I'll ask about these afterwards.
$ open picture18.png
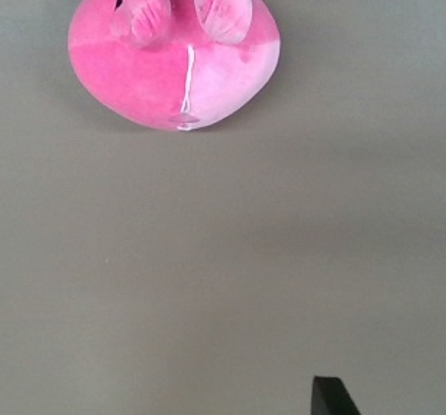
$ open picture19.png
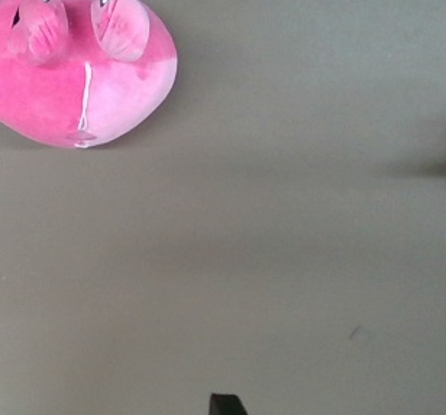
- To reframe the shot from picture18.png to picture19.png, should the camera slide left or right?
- right
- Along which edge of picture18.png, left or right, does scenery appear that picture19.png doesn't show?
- left
